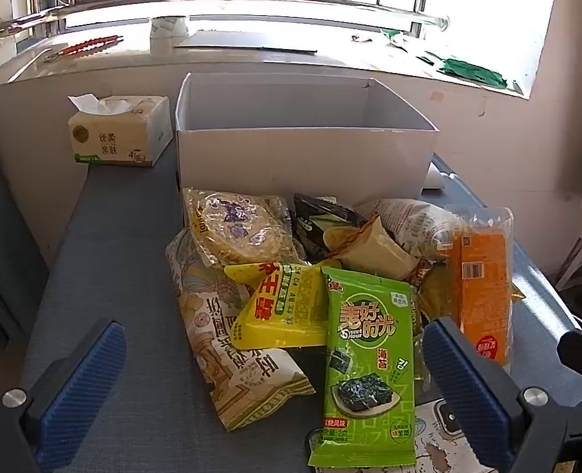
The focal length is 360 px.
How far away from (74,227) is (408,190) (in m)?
0.404

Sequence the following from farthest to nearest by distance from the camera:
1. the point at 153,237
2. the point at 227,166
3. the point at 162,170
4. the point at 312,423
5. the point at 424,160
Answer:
the point at 162,170, the point at 424,160, the point at 153,237, the point at 227,166, the point at 312,423

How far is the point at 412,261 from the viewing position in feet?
1.053

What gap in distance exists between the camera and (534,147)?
761mm

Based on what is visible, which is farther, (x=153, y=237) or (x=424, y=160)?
(x=424, y=160)

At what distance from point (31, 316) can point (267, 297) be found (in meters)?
0.710

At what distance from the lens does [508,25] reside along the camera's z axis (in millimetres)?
664

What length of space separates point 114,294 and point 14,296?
0.510m

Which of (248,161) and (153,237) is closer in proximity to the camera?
(248,161)

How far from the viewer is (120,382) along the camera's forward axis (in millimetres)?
240

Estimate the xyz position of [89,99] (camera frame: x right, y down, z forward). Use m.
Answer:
(-0.287, -0.193, 0.428)

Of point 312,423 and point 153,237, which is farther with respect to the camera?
point 153,237

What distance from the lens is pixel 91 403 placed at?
0.259 ft

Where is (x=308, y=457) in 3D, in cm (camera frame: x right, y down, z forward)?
(1.3, 15.4, 21.7)

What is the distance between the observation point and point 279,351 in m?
0.222

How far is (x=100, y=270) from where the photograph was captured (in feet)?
1.061

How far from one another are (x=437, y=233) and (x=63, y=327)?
33.5 cm

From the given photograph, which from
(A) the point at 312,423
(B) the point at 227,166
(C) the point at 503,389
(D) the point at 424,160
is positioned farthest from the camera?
(D) the point at 424,160

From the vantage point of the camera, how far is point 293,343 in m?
0.234

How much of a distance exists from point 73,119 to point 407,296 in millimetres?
477

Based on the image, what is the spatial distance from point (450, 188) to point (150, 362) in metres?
0.473

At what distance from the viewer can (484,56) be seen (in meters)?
0.786

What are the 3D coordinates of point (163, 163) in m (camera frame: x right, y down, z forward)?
(-0.184, -0.104, 0.488)
